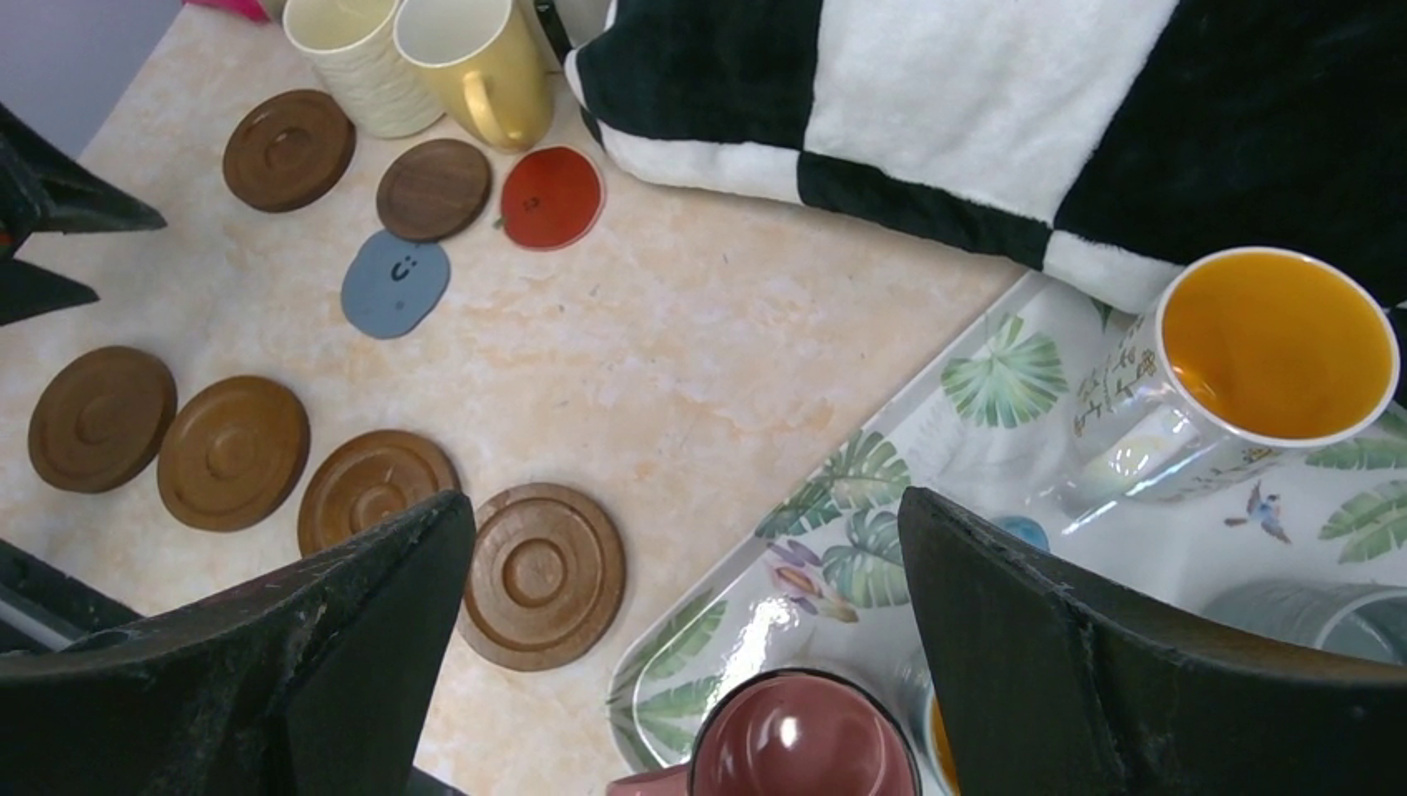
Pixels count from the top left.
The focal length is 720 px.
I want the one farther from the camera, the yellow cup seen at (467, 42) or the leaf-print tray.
Farther: the yellow cup
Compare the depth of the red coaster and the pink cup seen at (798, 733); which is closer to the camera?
The closer one is the pink cup.
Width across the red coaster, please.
Best guess: 7.7 centimetres.
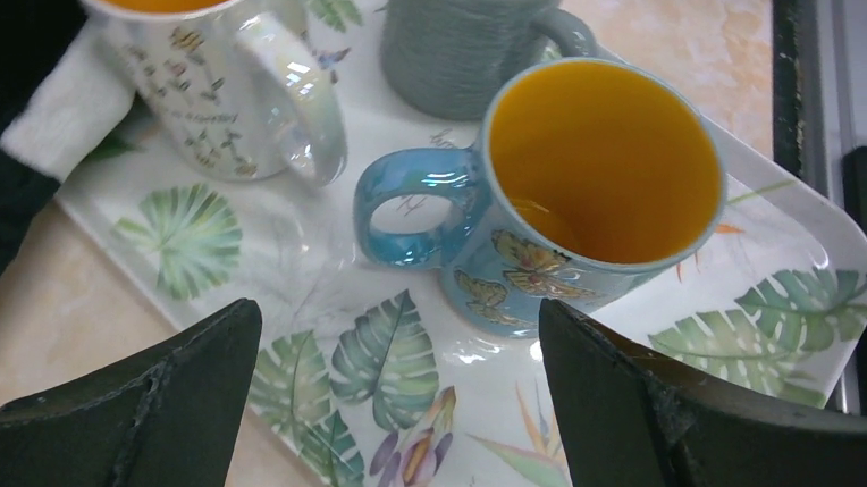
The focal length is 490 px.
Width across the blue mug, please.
Best guess: 8.1 centimetres.
